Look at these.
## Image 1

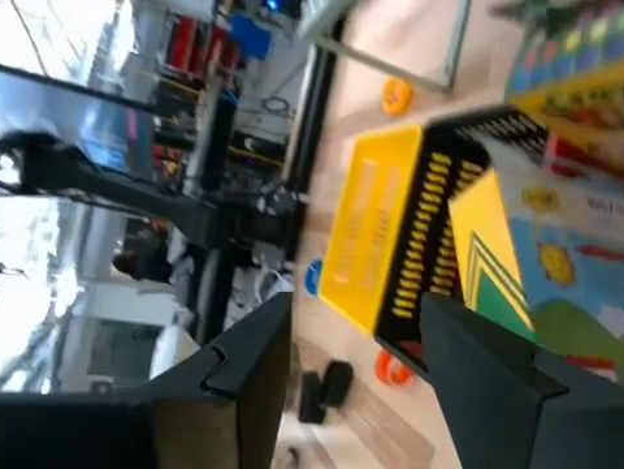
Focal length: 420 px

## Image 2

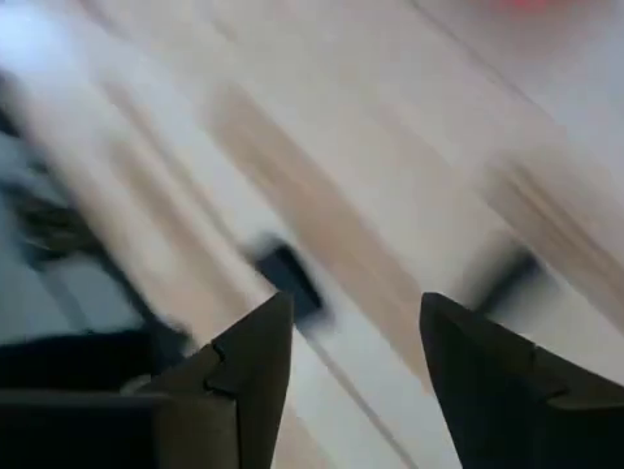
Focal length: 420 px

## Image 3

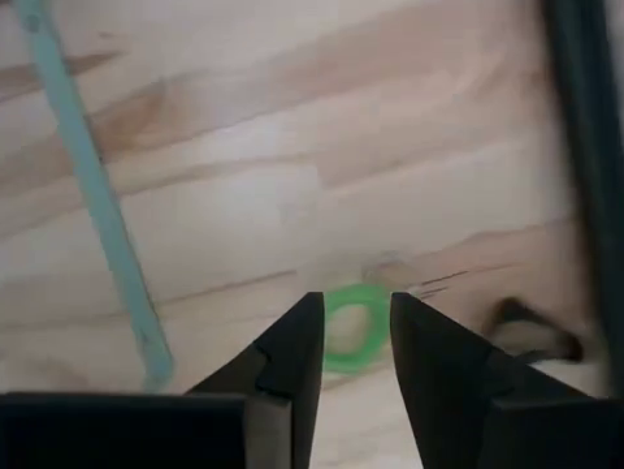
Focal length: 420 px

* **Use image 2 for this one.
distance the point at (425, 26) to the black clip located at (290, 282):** 15.5 cm
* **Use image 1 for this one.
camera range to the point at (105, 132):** 101.0 cm
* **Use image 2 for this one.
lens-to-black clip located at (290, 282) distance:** 25.9 cm
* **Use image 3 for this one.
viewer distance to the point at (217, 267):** 23.1 cm
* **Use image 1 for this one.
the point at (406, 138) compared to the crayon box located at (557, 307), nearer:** the crayon box located at (557, 307)
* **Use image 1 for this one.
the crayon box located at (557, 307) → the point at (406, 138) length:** 21.0 cm
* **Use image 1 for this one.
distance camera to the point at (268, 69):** 512.8 cm
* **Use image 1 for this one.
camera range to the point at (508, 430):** 6.6 cm
